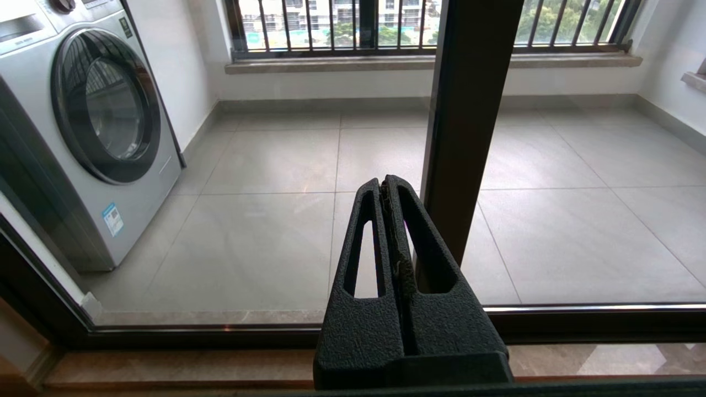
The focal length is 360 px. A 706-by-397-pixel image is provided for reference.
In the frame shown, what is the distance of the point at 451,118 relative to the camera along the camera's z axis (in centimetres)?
59.9

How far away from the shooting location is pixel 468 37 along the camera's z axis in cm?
52.1

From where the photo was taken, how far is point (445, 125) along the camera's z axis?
608mm

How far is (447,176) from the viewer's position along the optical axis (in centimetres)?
66.8

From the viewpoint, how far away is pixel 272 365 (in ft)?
3.268

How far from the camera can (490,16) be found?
1.684 ft
